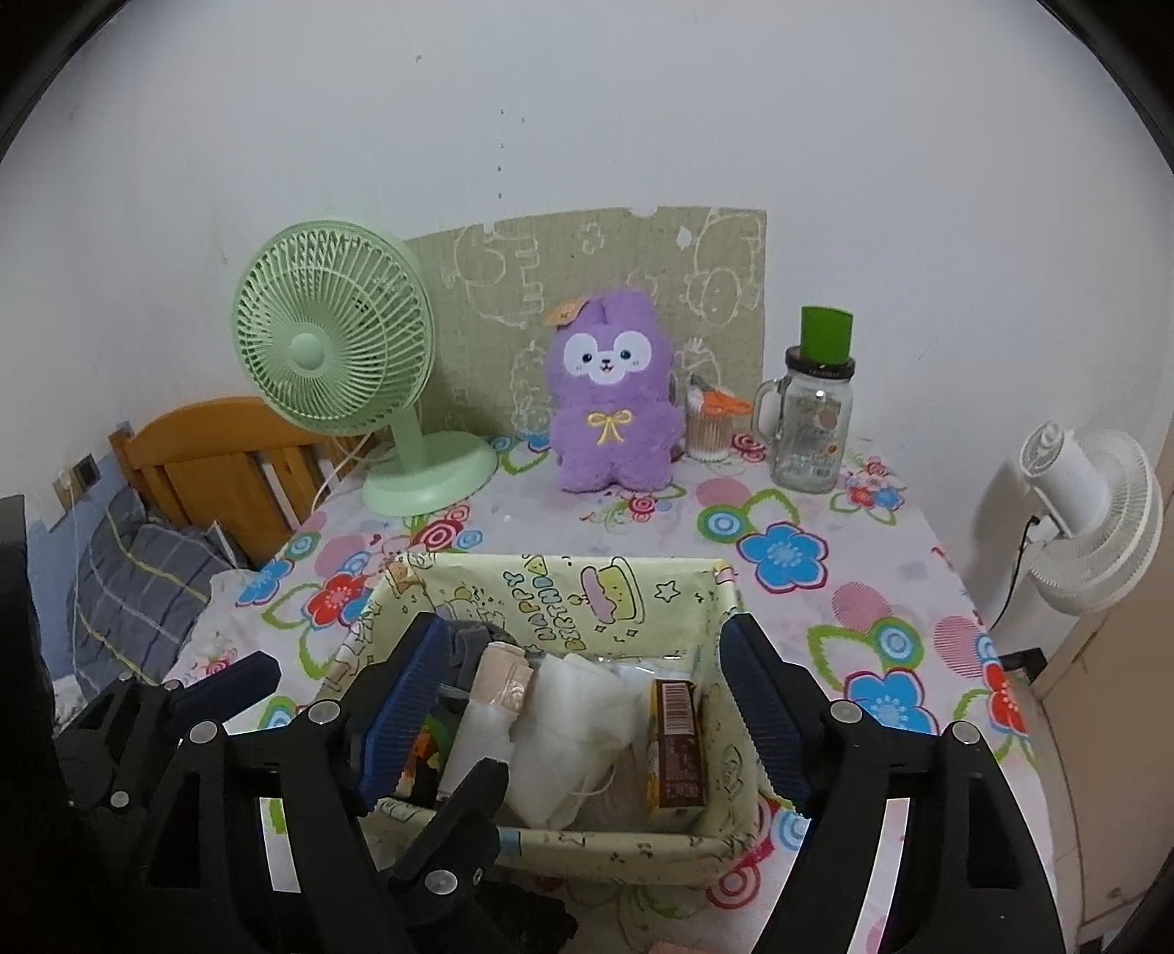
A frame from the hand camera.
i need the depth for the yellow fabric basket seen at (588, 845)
4.8 in.
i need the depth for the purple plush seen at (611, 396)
17.2 in.
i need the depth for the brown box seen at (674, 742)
7.4 in.
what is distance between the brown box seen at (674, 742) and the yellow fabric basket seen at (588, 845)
3.1 in.
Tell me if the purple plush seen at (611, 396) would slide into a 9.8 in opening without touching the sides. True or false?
True.
